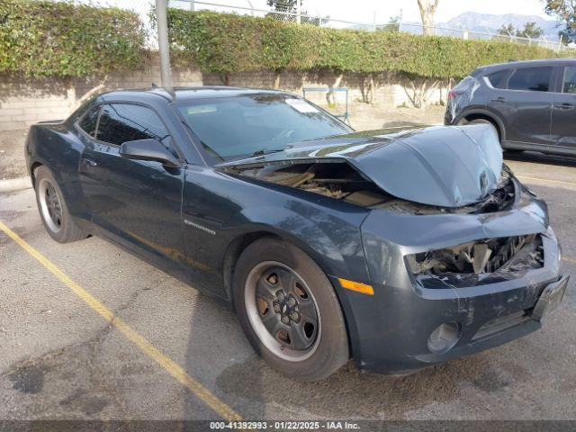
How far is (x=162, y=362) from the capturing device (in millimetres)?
2979

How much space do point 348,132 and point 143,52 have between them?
8910mm

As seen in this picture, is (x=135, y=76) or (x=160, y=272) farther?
(x=135, y=76)

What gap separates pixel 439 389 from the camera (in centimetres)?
268

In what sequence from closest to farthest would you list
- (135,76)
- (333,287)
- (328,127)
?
(333,287) < (328,127) < (135,76)

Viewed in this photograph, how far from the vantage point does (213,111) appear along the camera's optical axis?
3721 mm

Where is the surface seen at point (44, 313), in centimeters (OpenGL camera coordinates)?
(-177, -71, -360)

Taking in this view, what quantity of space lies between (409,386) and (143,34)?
1063 cm

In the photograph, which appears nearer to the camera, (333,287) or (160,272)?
(333,287)

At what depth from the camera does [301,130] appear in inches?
153

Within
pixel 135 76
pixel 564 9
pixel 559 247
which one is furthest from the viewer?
pixel 564 9

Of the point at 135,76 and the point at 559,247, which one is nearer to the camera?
the point at 559,247

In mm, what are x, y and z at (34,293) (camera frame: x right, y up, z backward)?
(-2006, -617, -3934)

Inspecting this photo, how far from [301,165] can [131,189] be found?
1494 mm

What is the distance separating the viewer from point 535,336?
321 cm

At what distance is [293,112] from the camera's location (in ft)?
13.4

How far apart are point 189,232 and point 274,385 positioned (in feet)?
3.61

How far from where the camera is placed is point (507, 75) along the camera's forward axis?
8.72 m

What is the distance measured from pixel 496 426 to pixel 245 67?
38.7ft

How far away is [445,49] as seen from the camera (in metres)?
18.4

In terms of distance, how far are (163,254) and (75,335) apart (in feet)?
2.55

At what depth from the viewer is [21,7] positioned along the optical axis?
8.95m

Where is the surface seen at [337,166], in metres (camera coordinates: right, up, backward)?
(0.28, 0.28, -2.82)
